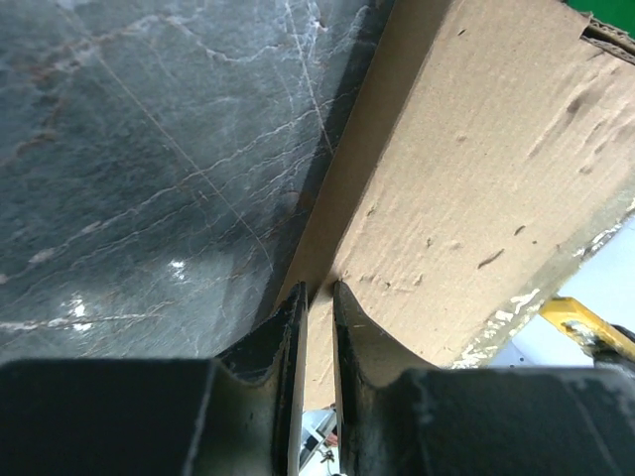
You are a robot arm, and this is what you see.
<question>Depth estimate for the spot at (121, 232), please. (Unit: cm)</question>
<answer>8.4 cm</answer>
<question>Is the spot at (586, 315) less than 49 cm away from where the picture was taken? Yes or no?</question>
<answer>yes</answer>
<question>the depth at the spot at (18, 190)? (Unit: cm)</question>
<answer>6.1 cm</answer>
<question>Out of the spot at (140, 133) and the spot at (313, 216), which one is the farther away?</question>
<answer>the spot at (313, 216)</answer>
